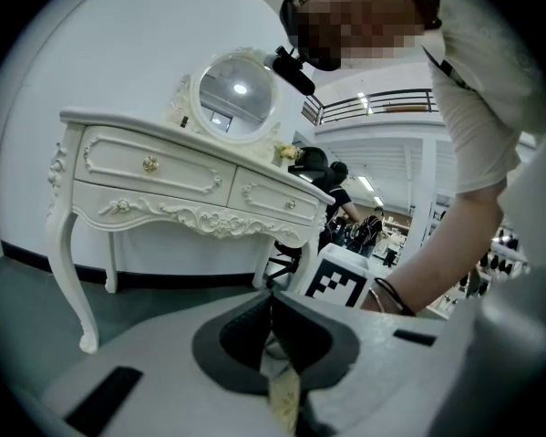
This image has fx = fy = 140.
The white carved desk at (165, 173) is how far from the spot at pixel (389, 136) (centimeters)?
around 313 cm

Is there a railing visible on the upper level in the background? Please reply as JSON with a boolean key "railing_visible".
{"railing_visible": true}

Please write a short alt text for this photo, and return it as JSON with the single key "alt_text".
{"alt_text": "Fisheye view past a dark gripper of an ornate white dressing table against a pale wall, with a person leaning in at the right."}

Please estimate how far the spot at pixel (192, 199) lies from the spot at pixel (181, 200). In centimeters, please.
around 3 cm

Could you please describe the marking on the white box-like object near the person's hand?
It has a black-and-white pattern of squares, like a fiducial marker.

